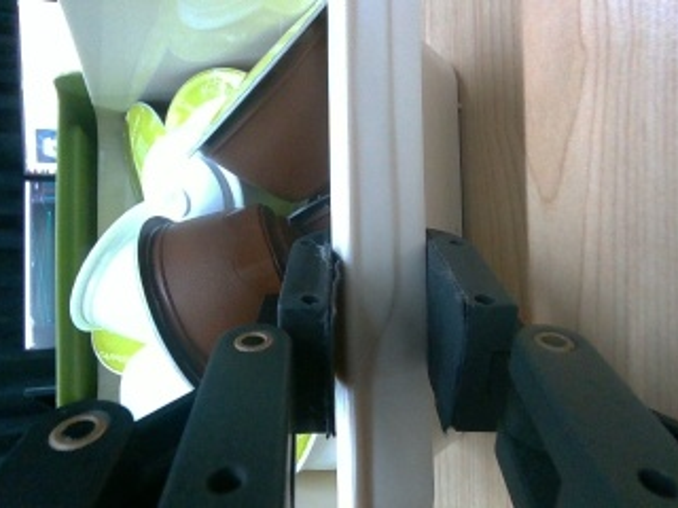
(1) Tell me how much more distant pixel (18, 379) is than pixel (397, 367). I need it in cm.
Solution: 169.5 cm
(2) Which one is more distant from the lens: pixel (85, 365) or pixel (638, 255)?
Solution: Pixel (85, 365)
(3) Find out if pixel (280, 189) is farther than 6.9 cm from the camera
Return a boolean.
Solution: True
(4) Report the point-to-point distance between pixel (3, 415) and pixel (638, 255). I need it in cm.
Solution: 225.7 cm
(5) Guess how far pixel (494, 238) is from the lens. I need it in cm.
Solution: 13.2 cm
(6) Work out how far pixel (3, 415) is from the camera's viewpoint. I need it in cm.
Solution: 176.8 cm
